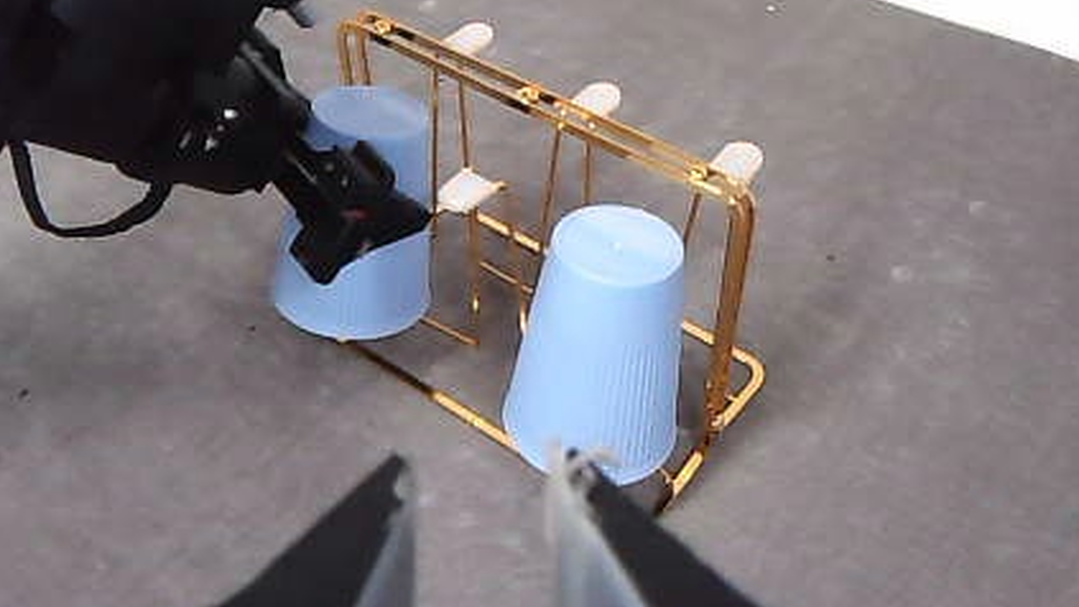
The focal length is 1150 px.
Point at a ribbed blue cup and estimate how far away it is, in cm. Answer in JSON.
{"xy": [595, 371], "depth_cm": 47.6}
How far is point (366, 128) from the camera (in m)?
0.492
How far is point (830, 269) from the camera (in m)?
0.668
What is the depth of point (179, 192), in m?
0.717
